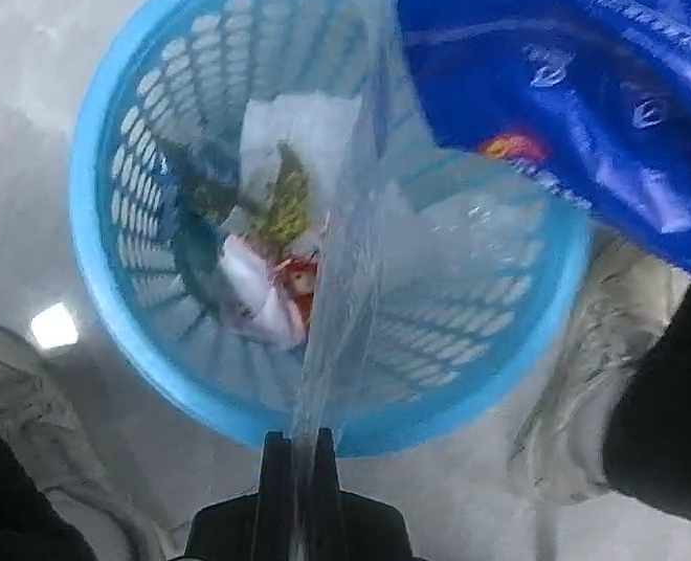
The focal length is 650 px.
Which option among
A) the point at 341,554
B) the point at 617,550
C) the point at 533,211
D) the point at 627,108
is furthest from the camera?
the point at 617,550

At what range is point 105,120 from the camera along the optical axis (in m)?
0.277

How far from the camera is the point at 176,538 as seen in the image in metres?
0.506

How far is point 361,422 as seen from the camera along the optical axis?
31.4 cm

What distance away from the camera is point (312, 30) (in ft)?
1.257

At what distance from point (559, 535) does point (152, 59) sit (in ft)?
1.867

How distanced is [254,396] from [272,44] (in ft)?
0.724

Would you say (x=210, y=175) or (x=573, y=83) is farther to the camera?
(x=210, y=175)

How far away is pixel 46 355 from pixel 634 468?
476 millimetres

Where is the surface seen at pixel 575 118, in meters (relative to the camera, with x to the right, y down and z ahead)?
(0.066, -0.046, 0.172)

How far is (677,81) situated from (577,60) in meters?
0.032

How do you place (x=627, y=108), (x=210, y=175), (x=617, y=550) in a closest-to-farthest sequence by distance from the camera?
(x=627, y=108)
(x=210, y=175)
(x=617, y=550)

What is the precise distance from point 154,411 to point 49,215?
0.619ft

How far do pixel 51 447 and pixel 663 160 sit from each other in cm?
42.5

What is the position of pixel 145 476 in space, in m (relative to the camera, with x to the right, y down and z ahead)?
(-0.168, 0.166, 0.508)

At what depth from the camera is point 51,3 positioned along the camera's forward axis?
50.3 centimetres

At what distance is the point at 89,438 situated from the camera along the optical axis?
1.633 feet

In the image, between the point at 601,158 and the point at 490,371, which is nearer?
the point at 601,158

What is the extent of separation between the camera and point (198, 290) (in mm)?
494

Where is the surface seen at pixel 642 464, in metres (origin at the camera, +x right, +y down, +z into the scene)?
(0.219, 0.131, 0.422)

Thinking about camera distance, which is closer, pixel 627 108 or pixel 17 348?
pixel 627 108

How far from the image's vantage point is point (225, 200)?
454 mm

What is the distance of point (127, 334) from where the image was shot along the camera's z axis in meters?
0.273
